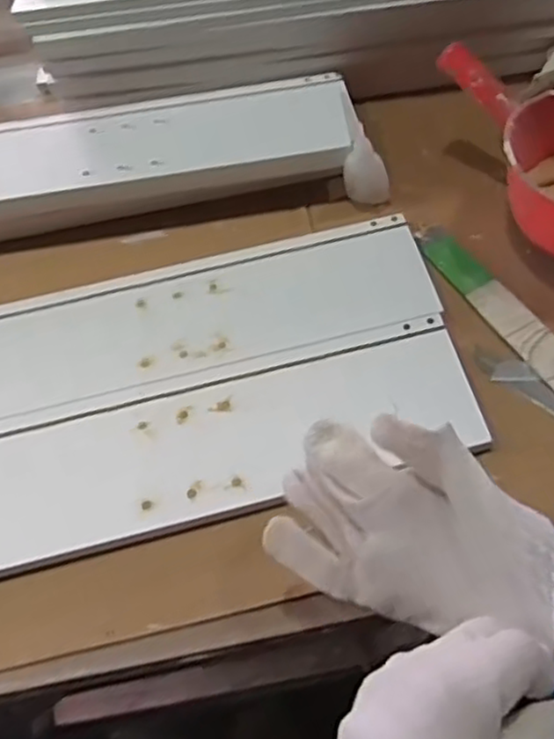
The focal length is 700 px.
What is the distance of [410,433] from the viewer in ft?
1.267

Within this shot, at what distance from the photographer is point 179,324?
0.605 meters

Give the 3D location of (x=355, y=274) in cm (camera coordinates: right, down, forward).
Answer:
(7.1, -8.7, 60.5)

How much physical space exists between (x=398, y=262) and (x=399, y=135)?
0.189 meters

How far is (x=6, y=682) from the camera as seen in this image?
1.637 ft

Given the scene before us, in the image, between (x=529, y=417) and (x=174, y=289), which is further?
(x=174, y=289)

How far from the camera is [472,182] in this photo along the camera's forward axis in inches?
25.79

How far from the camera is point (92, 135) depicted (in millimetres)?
703

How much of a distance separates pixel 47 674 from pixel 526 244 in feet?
1.617

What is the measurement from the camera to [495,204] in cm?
62.7

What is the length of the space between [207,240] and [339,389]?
0.745 ft

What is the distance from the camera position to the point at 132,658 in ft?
1.623

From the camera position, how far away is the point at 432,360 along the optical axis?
0.551m

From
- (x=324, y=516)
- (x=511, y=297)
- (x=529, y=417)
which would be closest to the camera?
(x=324, y=516)

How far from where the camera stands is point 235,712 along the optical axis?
1.140 meters

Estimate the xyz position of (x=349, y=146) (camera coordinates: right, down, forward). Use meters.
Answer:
(0.068, -0.209, 0.621)

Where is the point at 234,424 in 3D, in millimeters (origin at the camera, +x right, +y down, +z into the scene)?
(-29, 36, 546)

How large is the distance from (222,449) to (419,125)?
409 millimetres

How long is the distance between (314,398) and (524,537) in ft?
0.715

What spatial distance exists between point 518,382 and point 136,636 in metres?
0.323

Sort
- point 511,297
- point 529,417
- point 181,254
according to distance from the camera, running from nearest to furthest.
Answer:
point 529,417 → point 511,297 → point 181,254

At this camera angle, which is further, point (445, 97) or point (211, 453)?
point (445, 97)
